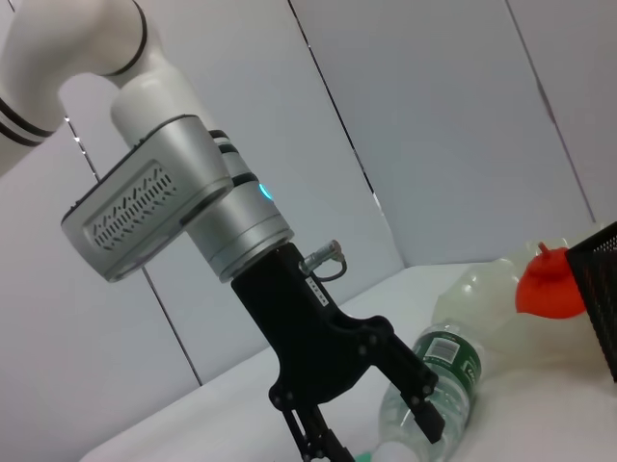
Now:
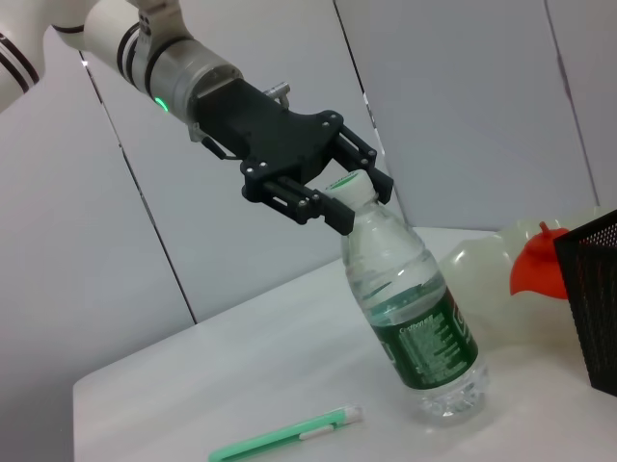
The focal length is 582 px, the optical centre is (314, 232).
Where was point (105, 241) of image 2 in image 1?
[104, 308]
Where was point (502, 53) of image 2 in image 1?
[482, 87]
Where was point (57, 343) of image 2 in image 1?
[60, 418]
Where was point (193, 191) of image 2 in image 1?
[189, 249]
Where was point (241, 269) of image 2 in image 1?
[244, 325]
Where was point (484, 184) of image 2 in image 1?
[478, 215]
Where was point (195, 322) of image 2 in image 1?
[200, 384]
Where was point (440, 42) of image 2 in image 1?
[420, 83]
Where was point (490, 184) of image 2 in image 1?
[484, 215]
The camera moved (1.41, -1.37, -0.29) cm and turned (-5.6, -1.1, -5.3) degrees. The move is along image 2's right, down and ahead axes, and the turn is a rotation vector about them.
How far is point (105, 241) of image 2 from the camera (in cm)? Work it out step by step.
Same point in image 1: (104, 308)
Lens distortion: small
Without the rotation = (104, 308) rotated by (5.6, 1.1, 5.3) degrees = (114, 232)
Parallax in x = 114 − 105 = 9 px, too small to triangulate
Depth by eye ≈ 86.1 cm
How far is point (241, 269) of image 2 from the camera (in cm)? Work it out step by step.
Same point in image 1: (244, 325)
Lens distortion: small
Without the rotation = (244, 325) rotated by (5.6, 1.1, 5.3) degrees = (250, 261)
Parallax in x = 250 − 241 = 9 px, too small to triangulate
Depth by eye ≈ 93.5 cm
